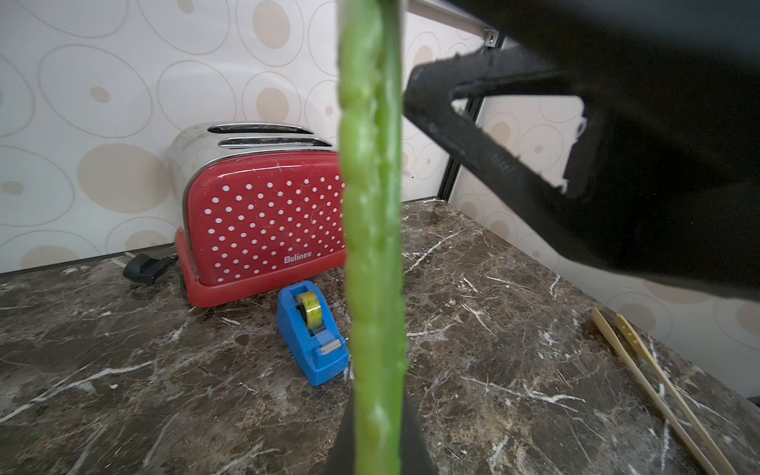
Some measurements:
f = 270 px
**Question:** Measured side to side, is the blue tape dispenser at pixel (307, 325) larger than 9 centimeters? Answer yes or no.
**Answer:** no

